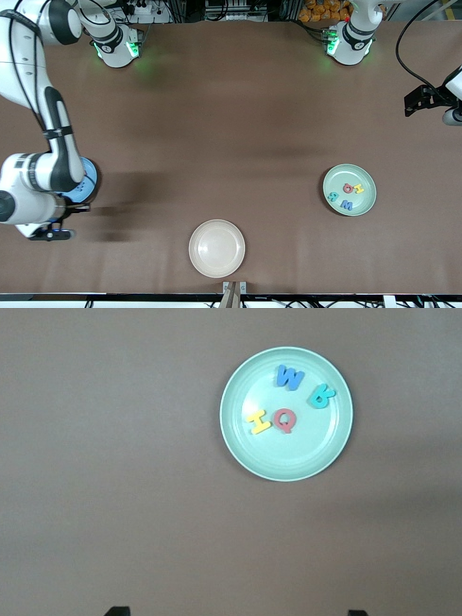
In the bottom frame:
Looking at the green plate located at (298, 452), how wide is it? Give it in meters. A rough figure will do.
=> About 0.20 m
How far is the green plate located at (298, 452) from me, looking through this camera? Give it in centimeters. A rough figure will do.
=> About 58 cm
